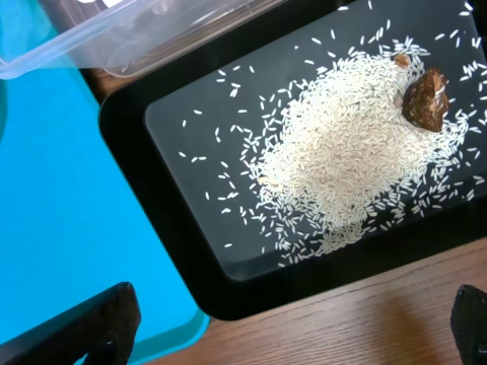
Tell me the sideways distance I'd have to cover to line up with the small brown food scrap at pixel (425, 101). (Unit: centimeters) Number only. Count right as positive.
+8.2

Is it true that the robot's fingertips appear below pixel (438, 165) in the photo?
yes

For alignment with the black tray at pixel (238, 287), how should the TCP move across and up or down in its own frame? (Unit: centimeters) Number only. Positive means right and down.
(-4.8, +12.9)

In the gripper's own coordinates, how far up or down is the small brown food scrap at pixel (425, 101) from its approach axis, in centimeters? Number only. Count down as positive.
-3.1

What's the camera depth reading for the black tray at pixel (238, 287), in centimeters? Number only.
28.2

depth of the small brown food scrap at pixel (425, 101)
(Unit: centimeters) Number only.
20.6

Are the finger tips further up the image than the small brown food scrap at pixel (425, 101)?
no

